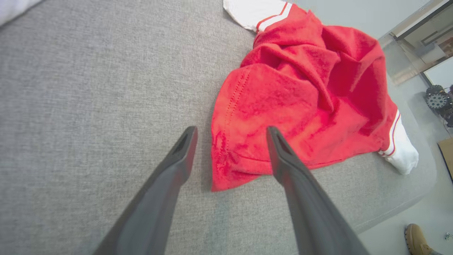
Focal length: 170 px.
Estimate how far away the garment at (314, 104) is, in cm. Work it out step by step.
True size ≈ 17.0 cm
Endpoints: (313, 14), (315, 168)
Size in the image = √((315 − 313)² + (168 − 14)²) = 154 px
Distance from the camera = focal length × true size ÷ size in the image = 170 × 17.0 ÷ 154 = 18.8 cm
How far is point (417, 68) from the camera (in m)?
2.916
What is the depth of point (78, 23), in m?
0.132
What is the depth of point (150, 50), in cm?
15.2
